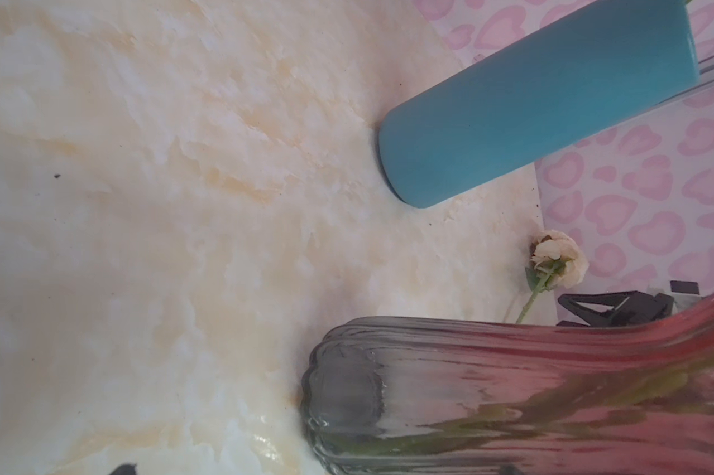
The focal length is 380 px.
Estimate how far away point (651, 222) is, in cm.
64.9
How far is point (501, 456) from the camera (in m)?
0.170
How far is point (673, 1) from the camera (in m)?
0.219
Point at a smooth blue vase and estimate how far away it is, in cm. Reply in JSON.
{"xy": [611, 60], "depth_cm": 24.1}
